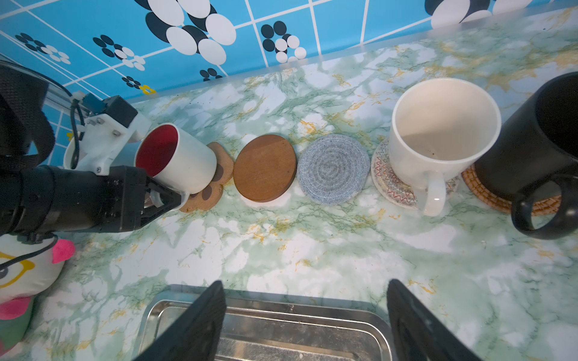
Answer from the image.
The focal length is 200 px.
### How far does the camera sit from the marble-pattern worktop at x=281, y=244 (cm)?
28.9 cm

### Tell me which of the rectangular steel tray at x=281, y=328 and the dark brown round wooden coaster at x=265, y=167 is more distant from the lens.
the dark brown round wooden coaster

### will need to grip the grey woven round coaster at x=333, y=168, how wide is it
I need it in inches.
4.1 in

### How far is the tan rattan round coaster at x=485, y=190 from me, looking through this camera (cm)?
24.3 cm

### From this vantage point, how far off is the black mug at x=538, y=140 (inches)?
6.4 in

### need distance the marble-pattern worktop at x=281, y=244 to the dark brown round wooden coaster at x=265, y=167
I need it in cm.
11.6 cm

